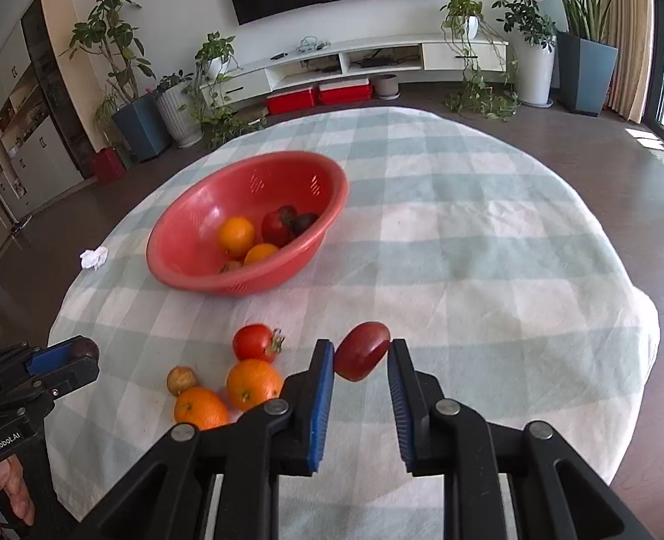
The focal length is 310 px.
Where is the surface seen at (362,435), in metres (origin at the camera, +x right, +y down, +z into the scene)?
(0.017, 0.100, 0.169)

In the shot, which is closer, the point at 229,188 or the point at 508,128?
the point at 229,188

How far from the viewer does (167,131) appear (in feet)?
7.147

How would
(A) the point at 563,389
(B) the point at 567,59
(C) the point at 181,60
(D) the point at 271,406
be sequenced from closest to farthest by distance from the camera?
(D) the point at 271,406, (A) the point at 563,389, (B) the point at 567,59, (C) the point at 181,60

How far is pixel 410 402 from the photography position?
0.265ft

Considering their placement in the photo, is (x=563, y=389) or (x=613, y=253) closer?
(x=563, y=389)

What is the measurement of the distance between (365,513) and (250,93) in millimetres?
2184

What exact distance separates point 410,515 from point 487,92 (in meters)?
1.954

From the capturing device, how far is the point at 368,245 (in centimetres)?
27.6

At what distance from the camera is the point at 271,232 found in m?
0.287

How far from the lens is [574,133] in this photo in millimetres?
1211

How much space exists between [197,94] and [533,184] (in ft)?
7.355

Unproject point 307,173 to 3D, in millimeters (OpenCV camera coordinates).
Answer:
(-26, -98, 310)

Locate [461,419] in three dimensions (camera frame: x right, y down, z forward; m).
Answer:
(0.033, 0.039, 0.070)

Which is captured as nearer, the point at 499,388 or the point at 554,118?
the point at 499,388

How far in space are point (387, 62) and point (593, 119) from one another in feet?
4.669

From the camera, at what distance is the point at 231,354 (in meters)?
0.230

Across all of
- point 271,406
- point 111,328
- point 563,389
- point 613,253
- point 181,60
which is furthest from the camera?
point 181,60

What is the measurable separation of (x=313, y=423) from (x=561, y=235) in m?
0.276

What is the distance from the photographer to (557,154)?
1.115 metres

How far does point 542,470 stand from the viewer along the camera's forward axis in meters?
0.046

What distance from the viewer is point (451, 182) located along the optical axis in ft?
1.031

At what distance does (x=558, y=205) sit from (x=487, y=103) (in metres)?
1.580
